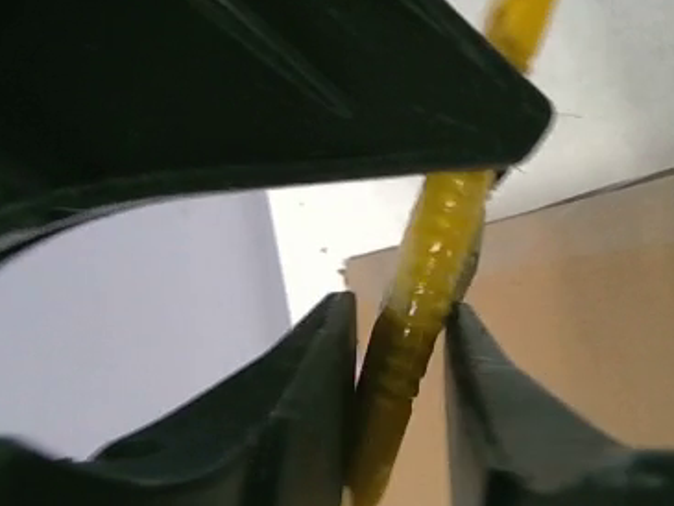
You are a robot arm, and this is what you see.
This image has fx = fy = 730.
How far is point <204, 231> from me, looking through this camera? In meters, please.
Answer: approximately 0.615 meters
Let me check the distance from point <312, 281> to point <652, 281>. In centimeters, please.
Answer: approximately 33.2 centimeters
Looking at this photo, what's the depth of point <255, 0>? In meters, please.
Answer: approximately 0.110 meters
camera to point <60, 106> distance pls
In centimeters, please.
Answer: approximately 10.7 centimeters
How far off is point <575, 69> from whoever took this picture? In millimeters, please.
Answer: approximately 313 millimeters
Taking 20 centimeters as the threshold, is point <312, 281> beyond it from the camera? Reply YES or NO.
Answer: YES
